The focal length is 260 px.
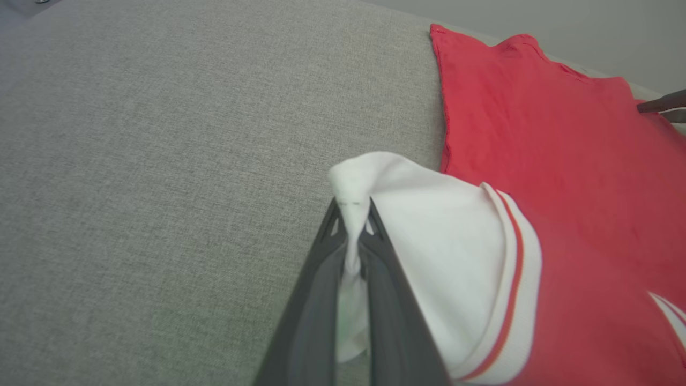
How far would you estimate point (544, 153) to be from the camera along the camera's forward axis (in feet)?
0.672

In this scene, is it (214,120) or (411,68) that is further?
(411,68)

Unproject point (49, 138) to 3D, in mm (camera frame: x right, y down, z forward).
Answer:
(-185, -28, 155)

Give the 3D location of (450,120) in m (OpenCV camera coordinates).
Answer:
(0.083, -0.047, 0.196)

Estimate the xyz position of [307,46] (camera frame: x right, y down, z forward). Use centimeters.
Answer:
(-3.1, -12.5, 23.6)

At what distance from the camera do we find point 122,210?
0.139 metres

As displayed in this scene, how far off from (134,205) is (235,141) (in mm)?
67

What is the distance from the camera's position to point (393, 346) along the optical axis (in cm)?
5.6

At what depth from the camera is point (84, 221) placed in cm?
13.4

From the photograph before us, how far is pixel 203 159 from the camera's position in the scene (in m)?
0.161

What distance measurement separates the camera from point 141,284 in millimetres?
124

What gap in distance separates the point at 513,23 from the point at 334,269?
61.8 cm

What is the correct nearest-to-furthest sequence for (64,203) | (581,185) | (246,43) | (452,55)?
(64,203)
(581,185)
(246,43)
(452,55)

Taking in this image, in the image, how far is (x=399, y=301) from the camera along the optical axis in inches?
2.49

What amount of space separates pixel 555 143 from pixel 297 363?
259mm

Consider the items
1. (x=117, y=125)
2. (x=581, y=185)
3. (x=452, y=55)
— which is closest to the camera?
(x=117, y=125)

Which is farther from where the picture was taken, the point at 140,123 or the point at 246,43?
the point at 246,43

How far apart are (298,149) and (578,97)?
0.943ft

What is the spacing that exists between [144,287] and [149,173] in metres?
0.066

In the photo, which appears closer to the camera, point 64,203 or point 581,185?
point 64,203

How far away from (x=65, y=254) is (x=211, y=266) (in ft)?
0.241

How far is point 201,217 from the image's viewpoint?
143 mm

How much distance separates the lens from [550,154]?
206mm
